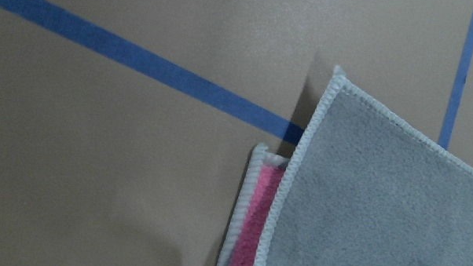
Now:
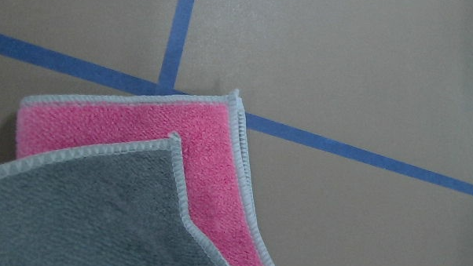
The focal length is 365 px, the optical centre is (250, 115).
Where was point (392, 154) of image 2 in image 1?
out of view
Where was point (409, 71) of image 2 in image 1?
out of view
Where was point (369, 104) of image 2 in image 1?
out of view
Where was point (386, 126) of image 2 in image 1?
out of view
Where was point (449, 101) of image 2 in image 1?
out of view
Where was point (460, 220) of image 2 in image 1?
out of view
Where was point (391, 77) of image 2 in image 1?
out of view
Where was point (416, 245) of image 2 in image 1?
out of view
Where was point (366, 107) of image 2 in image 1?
out of view
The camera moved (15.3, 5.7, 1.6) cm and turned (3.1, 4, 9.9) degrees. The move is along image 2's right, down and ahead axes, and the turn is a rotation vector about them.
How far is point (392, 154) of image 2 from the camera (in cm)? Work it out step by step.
In image 1: out of view, so can't triangulate
Depth ≈ 29.6 cm
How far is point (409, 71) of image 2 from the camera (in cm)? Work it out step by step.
In image 1: out of view, so can't triangulate
Depth ≈ 31.7 cm
